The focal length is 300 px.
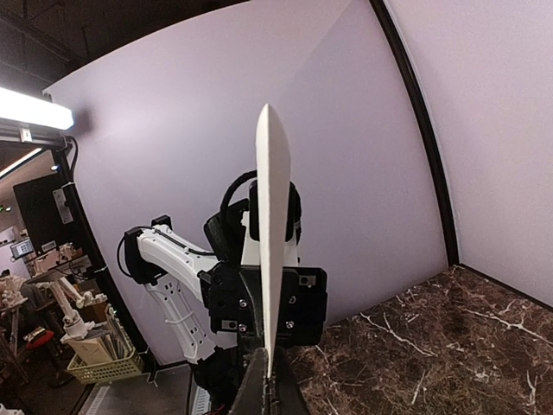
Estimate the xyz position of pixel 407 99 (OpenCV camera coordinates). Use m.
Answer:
(0.409, -0.319, 0.768)

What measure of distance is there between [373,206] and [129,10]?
3305mm

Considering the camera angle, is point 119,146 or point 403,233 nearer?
point 119,146

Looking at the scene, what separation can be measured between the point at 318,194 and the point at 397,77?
0.429m

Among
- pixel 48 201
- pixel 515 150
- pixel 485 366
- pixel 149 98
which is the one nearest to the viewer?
pixel 485 366

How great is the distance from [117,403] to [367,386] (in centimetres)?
67.4

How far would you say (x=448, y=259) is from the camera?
84.0 cm

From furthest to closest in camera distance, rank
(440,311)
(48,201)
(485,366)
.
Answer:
(48,201) → (440,311) → (485,366)

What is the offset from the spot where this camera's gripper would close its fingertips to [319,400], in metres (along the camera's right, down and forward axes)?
(0.104, 0.342, 0.420)

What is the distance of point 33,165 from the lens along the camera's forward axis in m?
2.868

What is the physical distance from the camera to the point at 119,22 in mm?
2622

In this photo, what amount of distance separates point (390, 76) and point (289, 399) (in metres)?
0.887

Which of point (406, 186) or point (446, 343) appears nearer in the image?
point (446, 343)

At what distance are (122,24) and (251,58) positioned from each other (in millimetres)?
3085

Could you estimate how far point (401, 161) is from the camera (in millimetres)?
788

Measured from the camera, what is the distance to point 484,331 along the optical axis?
0.486m

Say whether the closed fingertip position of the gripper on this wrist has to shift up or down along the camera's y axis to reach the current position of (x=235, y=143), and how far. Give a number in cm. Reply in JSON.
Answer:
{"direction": "up", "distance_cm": 21.4}

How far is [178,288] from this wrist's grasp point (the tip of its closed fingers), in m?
0.505

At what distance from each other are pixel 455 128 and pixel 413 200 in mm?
248

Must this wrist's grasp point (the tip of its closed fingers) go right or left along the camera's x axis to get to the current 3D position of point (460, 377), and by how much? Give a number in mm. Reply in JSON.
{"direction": "right", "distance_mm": 361}

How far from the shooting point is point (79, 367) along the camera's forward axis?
752 millimetres

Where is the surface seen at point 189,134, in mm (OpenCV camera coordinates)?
(-199, -187, 718)

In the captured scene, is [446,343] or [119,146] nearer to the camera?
[446,343]

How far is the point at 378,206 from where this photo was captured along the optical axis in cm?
79.6

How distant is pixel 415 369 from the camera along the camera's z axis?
49.2 cm

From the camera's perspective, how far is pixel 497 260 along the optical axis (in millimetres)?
628

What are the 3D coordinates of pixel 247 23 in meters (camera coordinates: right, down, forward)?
(-0.056, -0.496, 0.691)
